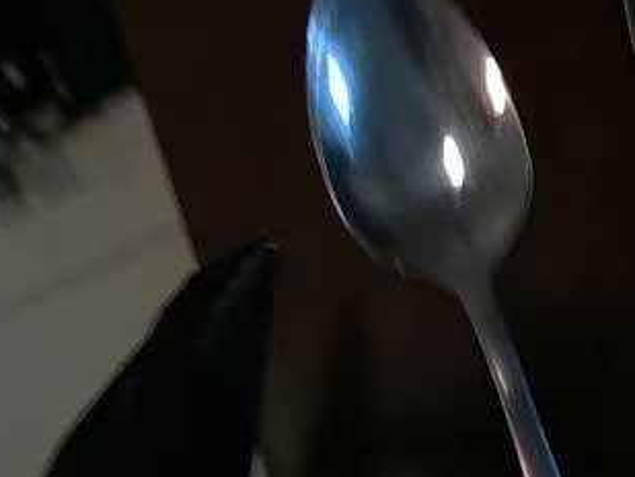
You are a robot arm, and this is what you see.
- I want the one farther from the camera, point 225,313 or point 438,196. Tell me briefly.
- The more distant is point 438,196.
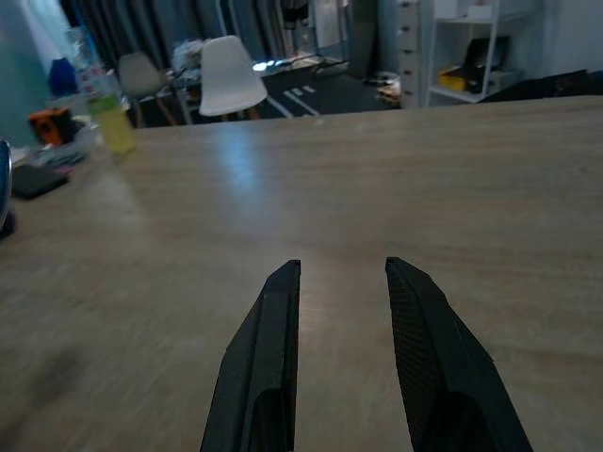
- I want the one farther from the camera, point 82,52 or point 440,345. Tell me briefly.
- The more distant is point 82,52.
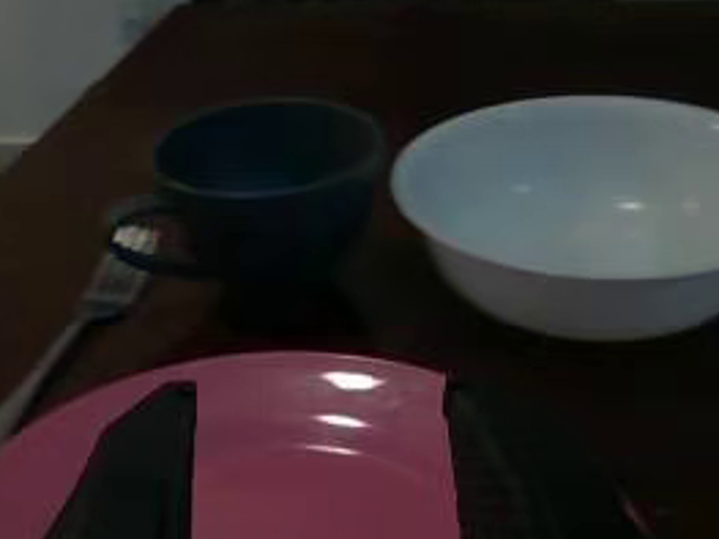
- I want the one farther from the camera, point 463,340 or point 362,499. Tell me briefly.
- The more distant is point 463,340.
